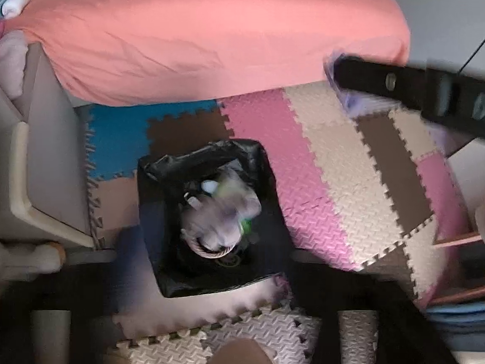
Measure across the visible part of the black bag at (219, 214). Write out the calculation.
Real size ≈ 32.7 cm
Edge pixels: (143, 234), (278, 200)
Size in pixels = √((278 - 143)² + (234 - 200)²) = 139 px
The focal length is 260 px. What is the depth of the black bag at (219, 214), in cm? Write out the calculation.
Depth = focal length · real size / size in pixels = 260 · 32.7 / 139 = 61.2 cm
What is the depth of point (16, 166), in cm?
38.3
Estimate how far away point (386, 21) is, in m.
0.744
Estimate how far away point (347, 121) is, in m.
0.990
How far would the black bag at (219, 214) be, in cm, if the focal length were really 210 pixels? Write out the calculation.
Depth = focal length · real size / size in pixels = 210 · 32.7 / 139 = 49.4 cm
